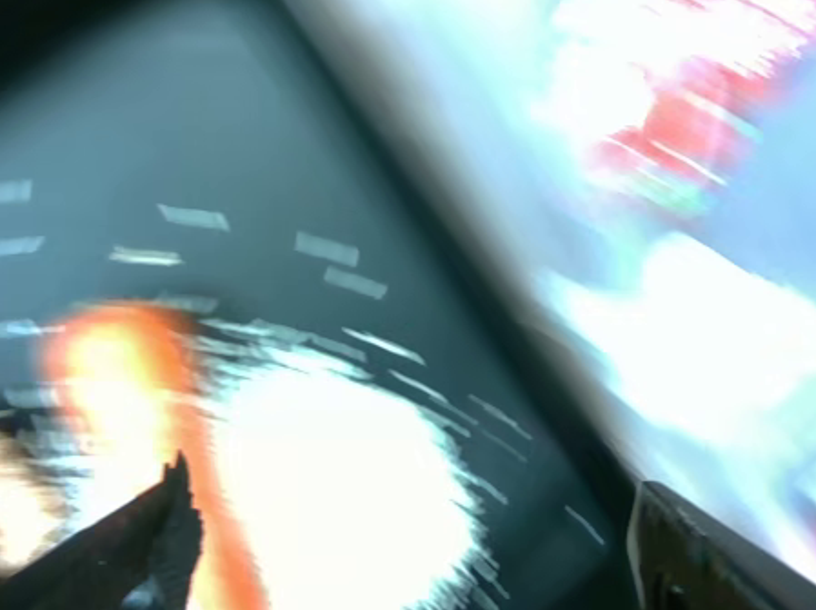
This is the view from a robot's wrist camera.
left/right distance from the fingertips to the black tray seen at (133, 89)
Round it.
9 cm to the left.
How much reach is still needed along the approach axis to get level with the black tray seen at (133, 89)? Round it.
~12 cm.
